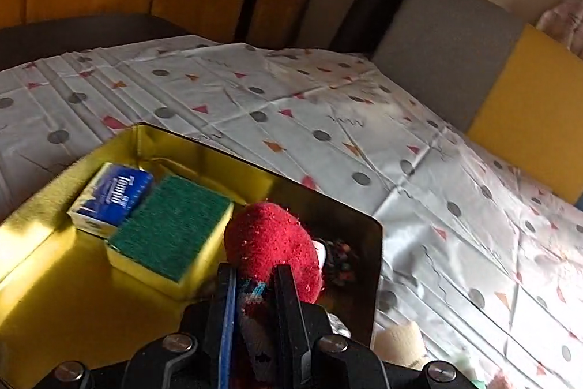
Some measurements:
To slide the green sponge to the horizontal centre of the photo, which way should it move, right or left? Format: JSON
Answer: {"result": "right"}
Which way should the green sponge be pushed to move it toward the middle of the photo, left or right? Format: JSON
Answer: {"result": "right"}
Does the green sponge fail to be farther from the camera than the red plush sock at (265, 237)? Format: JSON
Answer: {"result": "no"}
